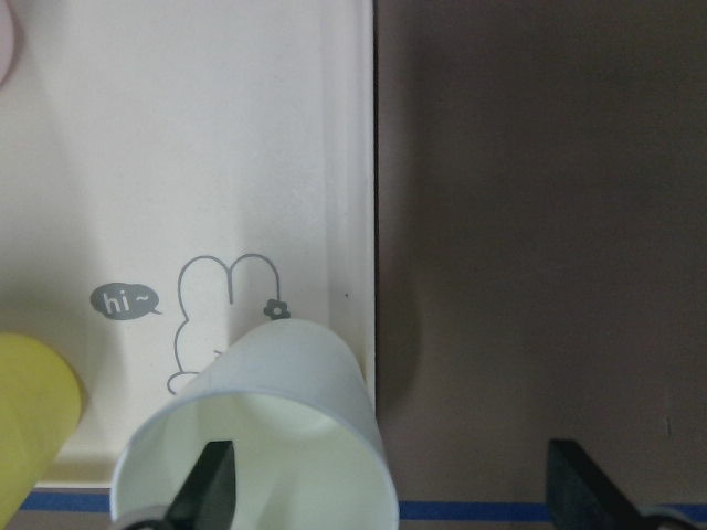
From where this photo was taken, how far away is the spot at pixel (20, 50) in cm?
19.0cm

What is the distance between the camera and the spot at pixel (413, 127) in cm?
19.6cm

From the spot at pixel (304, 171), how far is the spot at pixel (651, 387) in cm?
17.3cm

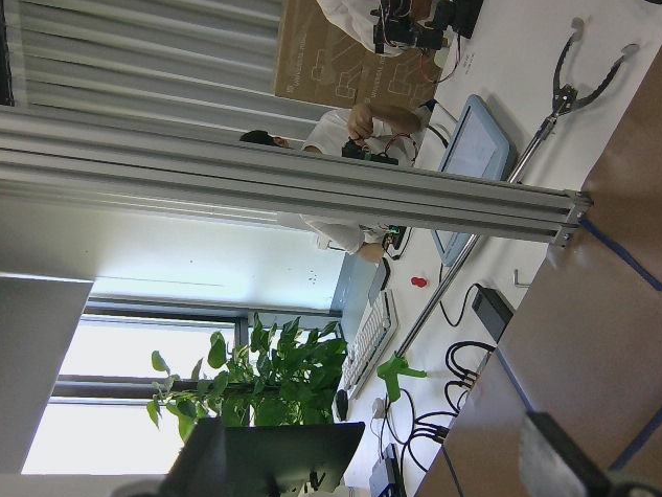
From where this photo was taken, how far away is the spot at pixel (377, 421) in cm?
136.0cm

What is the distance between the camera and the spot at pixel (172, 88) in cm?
319.6cm

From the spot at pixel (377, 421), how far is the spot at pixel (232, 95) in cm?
255.6cm

